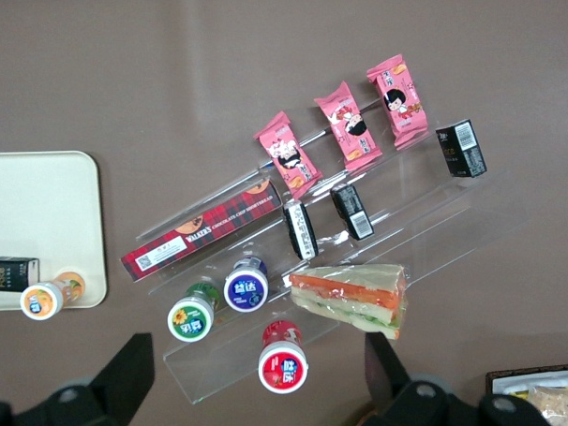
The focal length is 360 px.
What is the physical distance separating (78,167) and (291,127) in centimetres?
35.9

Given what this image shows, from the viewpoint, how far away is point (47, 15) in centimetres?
57.4

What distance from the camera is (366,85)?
59.2cm

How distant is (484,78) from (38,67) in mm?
730

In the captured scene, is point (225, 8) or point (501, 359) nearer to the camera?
point (225, 8)

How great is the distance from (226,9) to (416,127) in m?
0.356

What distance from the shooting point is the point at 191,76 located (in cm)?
58.7

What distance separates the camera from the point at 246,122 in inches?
23.46

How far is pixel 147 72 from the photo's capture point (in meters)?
0.585

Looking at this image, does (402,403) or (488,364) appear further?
(488,364)

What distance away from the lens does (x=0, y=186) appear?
59.7 centimetres

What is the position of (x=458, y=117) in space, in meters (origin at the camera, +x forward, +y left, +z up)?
(0.598, -0.292, 0.160)

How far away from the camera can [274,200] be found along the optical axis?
50.1 cm

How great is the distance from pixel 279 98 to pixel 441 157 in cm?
28.9

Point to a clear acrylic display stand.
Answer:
(356, 258)

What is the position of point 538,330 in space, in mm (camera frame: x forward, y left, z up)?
(639, -456, -212)

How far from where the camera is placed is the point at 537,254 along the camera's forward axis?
624 millimetres

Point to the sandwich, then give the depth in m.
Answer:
[349,299], 0.406 m

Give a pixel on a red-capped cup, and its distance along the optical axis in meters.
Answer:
[283, 360], 0.400 meters

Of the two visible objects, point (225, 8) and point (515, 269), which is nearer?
point (225, 8)
